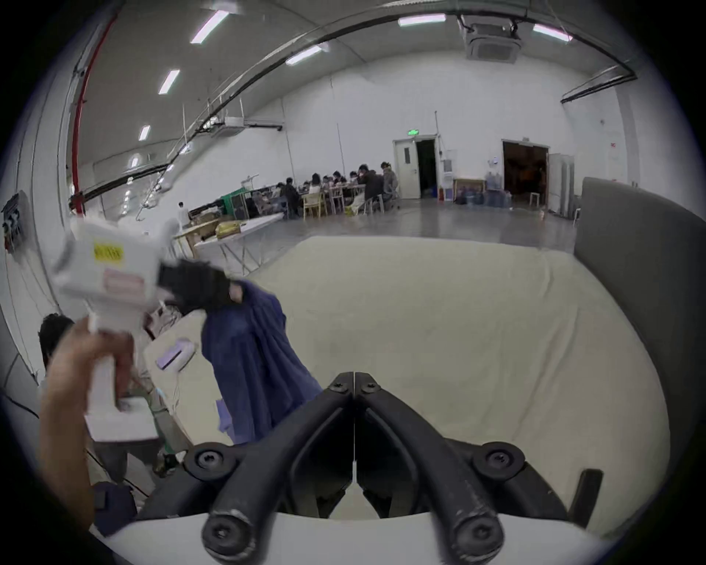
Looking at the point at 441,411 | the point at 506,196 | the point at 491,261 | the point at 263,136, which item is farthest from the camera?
the point at 263,136

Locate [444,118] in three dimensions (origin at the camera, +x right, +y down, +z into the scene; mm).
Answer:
(2810, -5029, 4731)

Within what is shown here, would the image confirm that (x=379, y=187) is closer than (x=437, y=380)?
No

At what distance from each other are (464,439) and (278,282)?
983 millimetres

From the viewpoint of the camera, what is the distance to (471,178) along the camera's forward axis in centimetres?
535.2

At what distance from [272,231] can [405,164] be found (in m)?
4.734

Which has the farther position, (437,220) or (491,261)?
(437,220)

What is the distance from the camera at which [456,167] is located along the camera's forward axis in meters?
5.389

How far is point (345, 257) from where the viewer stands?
1.181 meters

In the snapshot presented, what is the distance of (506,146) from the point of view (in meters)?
4.494

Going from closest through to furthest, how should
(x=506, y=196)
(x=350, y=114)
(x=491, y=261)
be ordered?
1. (x=491, y=261)
2. (x=506, y=196)
3. (x=350, y=114)

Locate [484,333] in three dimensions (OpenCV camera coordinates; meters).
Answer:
(0.381, 0.147, 0.518)

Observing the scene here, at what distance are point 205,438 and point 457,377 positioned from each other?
24.51 inches

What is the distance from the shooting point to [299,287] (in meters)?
0.931

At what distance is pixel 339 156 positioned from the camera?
6.826 metres

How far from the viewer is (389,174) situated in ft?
16.015

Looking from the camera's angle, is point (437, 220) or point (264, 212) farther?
point (264, 212)

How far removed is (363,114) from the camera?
5646 mm

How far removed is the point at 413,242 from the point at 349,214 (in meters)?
4.343

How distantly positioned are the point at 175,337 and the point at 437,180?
7.277 meters

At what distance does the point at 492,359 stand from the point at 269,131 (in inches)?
416.02

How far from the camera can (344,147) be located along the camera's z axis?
6.568m

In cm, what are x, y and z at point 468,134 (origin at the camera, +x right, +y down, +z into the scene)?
(351.9, -450.6, 467.0)
